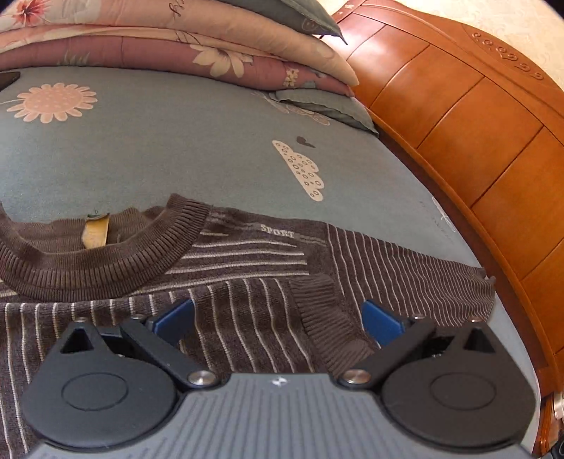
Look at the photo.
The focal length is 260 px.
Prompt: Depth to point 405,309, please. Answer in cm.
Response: 28.1 cm, roughly.

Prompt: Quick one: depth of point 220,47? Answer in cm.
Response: Its depth is about 47.6 cm.

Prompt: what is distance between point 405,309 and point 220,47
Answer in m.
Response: roughly 0.627 m

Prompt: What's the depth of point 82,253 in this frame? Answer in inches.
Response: I'd estimate 5.5 in.

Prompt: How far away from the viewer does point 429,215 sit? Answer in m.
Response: Roughly 0.560 m.

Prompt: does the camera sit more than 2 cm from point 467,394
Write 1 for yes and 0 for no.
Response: 1

